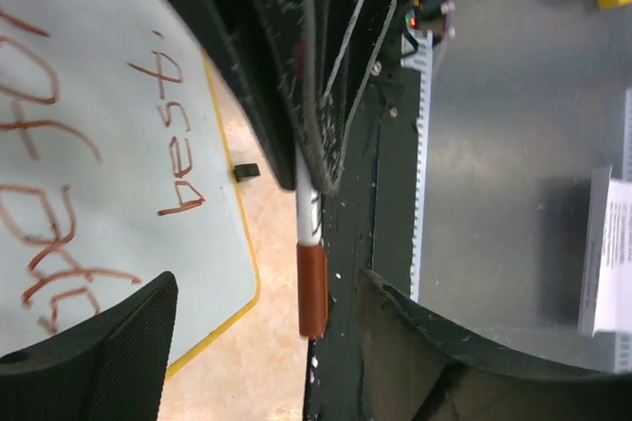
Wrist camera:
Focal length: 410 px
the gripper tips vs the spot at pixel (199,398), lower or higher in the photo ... Higher.
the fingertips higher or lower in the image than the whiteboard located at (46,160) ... Lower.
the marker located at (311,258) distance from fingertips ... 2.6 cm.
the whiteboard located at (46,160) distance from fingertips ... 13.5 cm.
